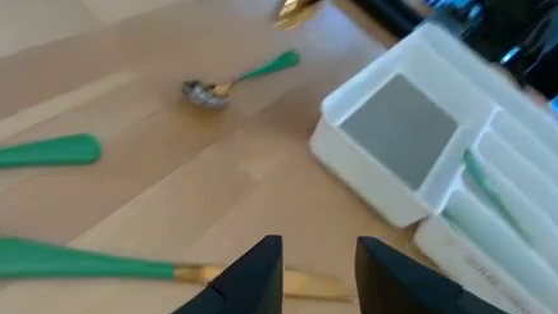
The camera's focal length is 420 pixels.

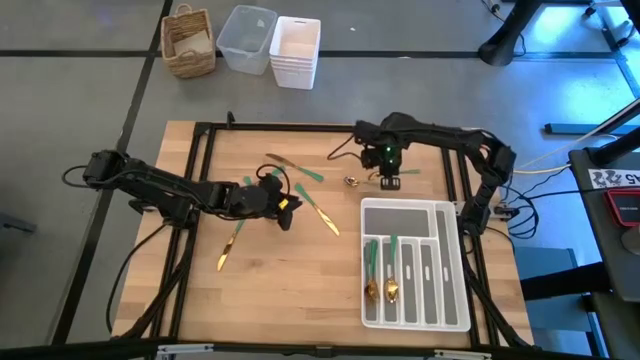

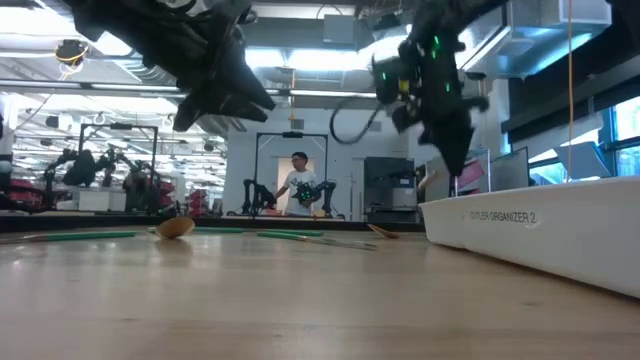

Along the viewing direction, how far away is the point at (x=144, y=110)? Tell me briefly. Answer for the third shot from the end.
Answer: I'd estimate 314 millimetres.
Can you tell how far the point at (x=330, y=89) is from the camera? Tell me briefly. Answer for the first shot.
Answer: Its depth is about 439 millimetres.
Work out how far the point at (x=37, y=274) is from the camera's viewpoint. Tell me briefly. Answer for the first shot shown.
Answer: Roughly 212 millimetres.
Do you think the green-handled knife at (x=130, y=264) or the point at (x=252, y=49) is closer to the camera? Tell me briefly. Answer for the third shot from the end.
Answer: Looks like the green-handled knife at (x=130, y=264).
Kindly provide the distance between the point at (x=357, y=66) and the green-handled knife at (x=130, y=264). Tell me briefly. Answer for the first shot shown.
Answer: Approximately 353 millimetres.
